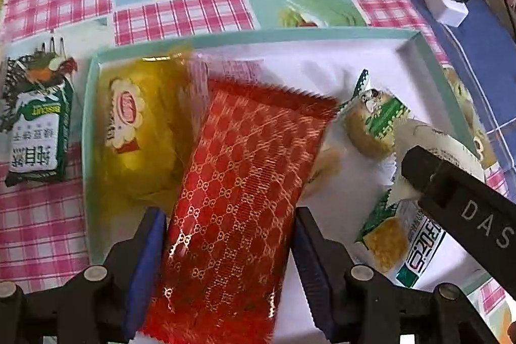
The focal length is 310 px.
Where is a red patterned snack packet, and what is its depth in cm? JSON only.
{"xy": [216, 300], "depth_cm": 10.3}
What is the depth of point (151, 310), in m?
0.102
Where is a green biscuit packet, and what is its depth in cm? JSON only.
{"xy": [39, 133], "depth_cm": 18.4}
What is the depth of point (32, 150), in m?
0.180
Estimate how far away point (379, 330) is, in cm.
5.3
